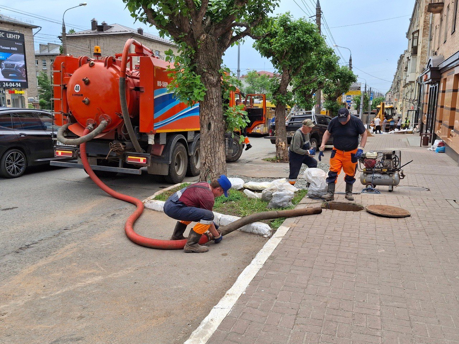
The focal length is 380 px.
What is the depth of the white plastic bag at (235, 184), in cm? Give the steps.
Edges: (228, 178), (243, 187)
True size: about 37.1 cm
Size in pixels = sqrt((243 - 228)^2 + (187 - 178)^2) = 17 px
Distance from the camera = focal length * true size / size in pixels = 380 * 37.1 / 17 = 829.3 cm
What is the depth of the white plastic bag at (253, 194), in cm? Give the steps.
Edges: (243, 191), (261, 197)
True size: about 36.8 cm
Size in pixels = sqrt((261 - 243)^2 + (197 - 191)^2) = 19 px
Distance from the camera = focal length * true size / size in pixels = 380 * 36.8 / 19 = 736.0 cm
